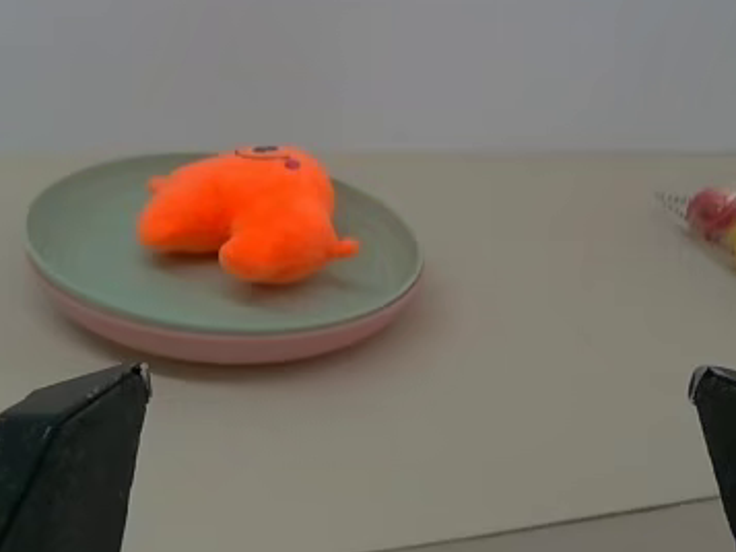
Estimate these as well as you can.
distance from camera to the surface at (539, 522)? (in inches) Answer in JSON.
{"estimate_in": 11.2}
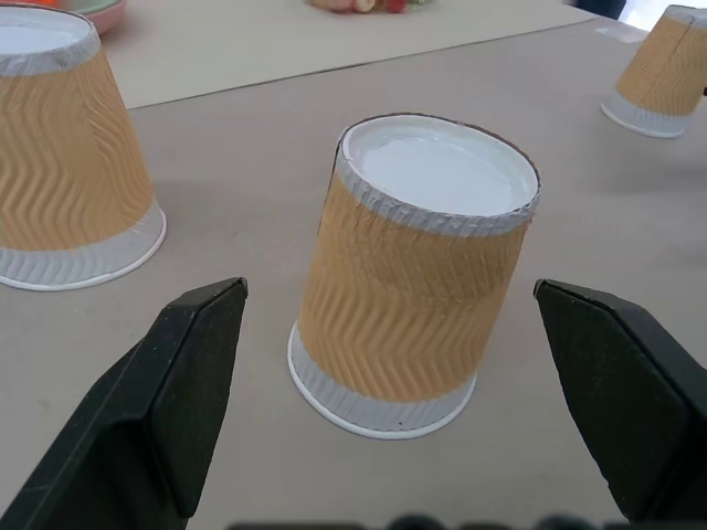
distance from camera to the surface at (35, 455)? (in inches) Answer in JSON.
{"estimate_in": 5.1}
